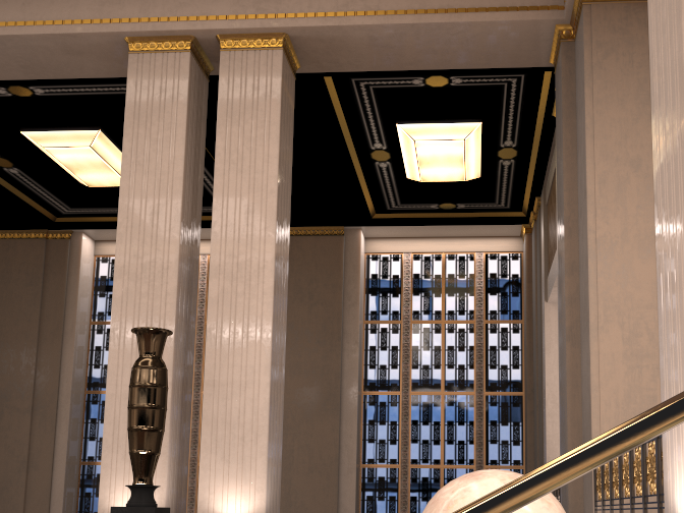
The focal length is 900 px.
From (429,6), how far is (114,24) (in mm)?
3446

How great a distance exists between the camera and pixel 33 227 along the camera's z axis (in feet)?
56.8

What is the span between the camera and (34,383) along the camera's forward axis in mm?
16702

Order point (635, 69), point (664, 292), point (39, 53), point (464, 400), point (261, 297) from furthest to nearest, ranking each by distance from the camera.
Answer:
point (464, 400) > point (39, 53) > point (261, 297) > point (635, 69) > point (664, 292)

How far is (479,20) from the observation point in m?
9.80

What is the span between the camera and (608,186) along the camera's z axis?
8521 mm

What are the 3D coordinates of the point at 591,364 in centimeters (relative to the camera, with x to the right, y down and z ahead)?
(230, 99, 808)

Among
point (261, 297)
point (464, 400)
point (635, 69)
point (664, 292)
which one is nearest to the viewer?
point (664, 292)

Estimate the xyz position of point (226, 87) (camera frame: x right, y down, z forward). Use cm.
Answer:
(-125, -182, 1019)

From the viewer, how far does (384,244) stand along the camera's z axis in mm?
17105

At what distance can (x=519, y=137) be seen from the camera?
42.5 feet

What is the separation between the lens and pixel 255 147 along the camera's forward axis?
9946mm

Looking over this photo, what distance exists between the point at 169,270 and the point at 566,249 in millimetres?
4160

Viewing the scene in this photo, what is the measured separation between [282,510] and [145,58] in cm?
831

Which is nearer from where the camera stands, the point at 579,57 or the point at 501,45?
the point at 579,57

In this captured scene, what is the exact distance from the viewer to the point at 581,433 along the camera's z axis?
8.58 metres

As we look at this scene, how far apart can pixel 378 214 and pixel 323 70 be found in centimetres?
562

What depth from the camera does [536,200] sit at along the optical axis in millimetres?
14845

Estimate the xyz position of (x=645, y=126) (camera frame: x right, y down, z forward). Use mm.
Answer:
(2915, -1242, 8632)

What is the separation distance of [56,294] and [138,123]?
25.8 ft

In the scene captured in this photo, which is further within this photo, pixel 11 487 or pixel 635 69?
pixel 11 487

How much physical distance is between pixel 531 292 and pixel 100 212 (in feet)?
26.0
